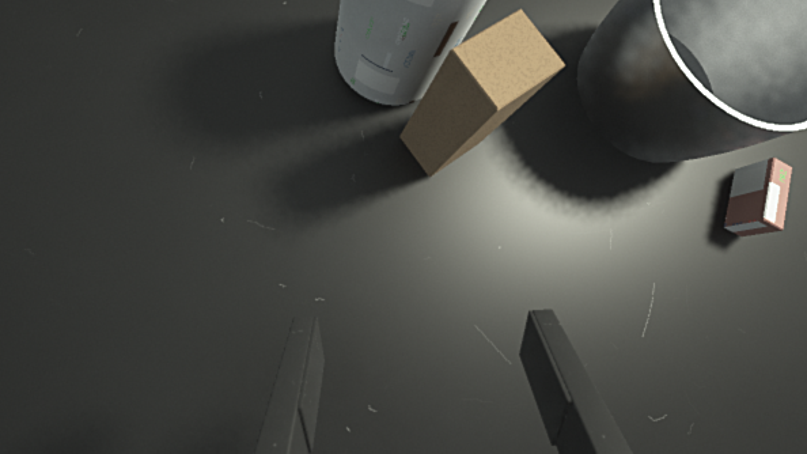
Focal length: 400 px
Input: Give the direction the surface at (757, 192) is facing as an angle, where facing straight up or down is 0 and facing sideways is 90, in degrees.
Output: approximately 90°
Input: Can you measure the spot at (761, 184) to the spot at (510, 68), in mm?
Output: approximately 245 mm
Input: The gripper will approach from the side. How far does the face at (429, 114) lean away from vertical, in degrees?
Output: approximately 0°
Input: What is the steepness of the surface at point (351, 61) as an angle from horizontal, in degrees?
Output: approximately 90°
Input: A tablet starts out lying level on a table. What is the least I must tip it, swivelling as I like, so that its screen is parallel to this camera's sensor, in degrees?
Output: approximately 18°
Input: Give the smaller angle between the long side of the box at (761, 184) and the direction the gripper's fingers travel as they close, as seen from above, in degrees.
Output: approximately 63°
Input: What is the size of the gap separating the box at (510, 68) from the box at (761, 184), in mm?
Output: approximately 198 mm
